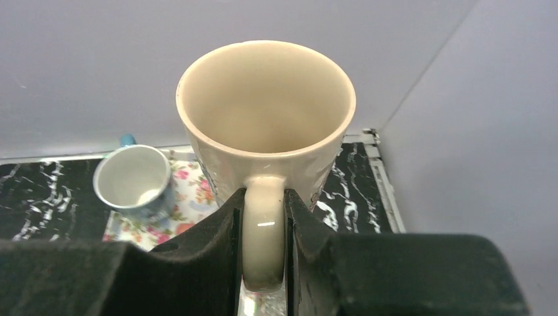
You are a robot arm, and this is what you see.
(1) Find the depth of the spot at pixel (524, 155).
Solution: 29.6 cm
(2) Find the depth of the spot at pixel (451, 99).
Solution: 38.5 cm
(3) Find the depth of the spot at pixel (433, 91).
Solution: 41.5 cm
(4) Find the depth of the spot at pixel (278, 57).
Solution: 15.6 cm
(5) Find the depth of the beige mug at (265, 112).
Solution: 18.4 cm
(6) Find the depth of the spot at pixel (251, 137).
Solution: 19.7 cm
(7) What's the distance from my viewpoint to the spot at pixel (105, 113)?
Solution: 39.9 cm
